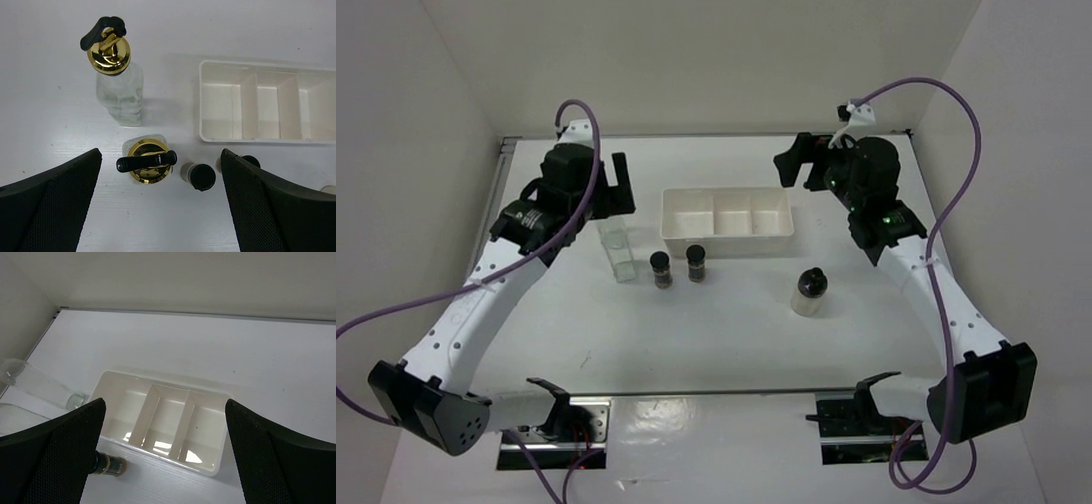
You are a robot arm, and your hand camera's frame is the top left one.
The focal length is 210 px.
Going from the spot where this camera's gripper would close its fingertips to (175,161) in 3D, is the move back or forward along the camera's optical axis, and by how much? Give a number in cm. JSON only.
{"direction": "back", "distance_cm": 2.2}

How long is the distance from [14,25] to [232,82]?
0.467m

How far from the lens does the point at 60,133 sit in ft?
1.316

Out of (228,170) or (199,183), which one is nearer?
(228,170)

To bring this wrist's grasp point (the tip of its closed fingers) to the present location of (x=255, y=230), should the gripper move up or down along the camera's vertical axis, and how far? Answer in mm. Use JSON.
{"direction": "down", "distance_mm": 27}

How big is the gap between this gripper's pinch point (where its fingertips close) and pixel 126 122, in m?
0.249

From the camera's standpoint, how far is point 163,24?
18.00 inches

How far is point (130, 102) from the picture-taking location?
24.7 cm

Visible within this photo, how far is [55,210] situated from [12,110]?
0.404m

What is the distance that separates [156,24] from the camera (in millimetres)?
456

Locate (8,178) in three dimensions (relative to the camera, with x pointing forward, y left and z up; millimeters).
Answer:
(380, 297, -95)

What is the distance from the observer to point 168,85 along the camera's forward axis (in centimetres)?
43.9

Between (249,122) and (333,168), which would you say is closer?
(249,122)

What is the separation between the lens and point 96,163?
0.460 ft

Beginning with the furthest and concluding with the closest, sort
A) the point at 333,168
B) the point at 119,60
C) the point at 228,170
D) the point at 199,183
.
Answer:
the point at 333,168 → the point at 199,183 → the point at 119,60 → the point at 228,170

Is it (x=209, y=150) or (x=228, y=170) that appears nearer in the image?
(x=228, y=170)

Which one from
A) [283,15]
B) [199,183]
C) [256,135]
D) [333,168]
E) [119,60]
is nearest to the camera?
[119,60]

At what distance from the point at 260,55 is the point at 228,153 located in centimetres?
42.9

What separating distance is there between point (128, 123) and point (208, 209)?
0.234 m

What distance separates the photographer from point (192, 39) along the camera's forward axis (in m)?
0.460

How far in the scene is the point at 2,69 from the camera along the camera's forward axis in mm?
405

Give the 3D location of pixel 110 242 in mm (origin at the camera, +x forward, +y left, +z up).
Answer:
(386, 110, -216)

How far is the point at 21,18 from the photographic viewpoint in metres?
0.423

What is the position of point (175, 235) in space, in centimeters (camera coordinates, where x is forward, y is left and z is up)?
(40.1, -1.6, -21.1)

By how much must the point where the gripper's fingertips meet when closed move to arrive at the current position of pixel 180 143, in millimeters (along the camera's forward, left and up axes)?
(277, -31, -16)

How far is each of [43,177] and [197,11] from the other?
19.43 inches

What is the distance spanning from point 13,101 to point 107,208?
0.278 m
